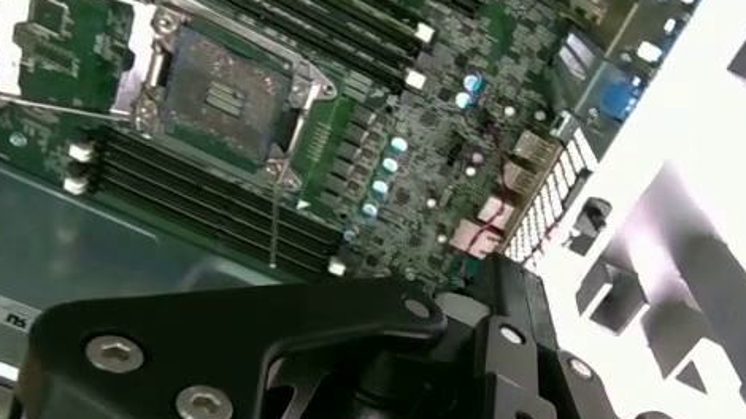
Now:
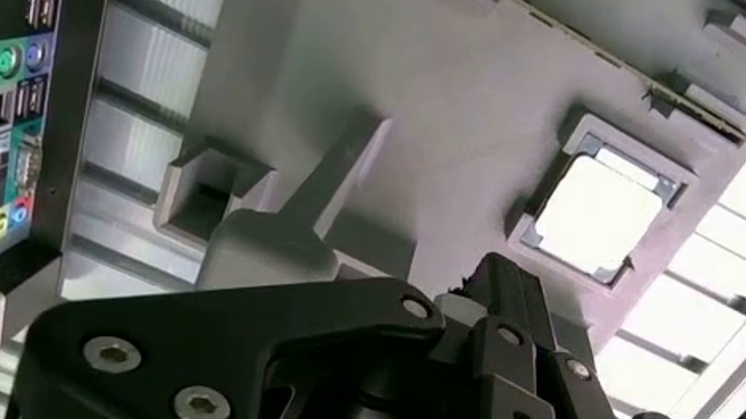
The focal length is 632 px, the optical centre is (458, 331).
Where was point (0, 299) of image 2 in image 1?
hidden
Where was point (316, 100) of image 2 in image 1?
[680, 230]
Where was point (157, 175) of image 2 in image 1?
hidden
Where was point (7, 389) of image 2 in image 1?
out of view
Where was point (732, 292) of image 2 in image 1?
out of view
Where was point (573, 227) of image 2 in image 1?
out of view
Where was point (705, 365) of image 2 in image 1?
out of view
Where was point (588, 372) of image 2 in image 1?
on the gripper
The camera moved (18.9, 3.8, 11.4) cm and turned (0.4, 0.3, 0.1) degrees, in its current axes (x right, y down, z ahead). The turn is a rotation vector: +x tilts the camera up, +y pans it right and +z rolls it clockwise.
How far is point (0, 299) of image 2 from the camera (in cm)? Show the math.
In image 1: hidden, so can't triangulate
Depth ≈ 25.3 cm
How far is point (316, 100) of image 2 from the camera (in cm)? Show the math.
In image 1: (680, 230)
Lens distortion: small
Corrected for the turn = (680, 230) rotated by (-0.4, -0.3, -0.1) degrees = (676, 234)
Disparity in x = 676 - 316 = 360 px
Pixels from centre = 676 - 458 = 218 px
Depth = (focal length × move right - pixels from centre × move ahead) / disparity = (632 × 18.9 - 218 × 11.4) / 360 = (11944.8 - 2485.2) / 360 = 9459.6 / 360 = 26.3 cm
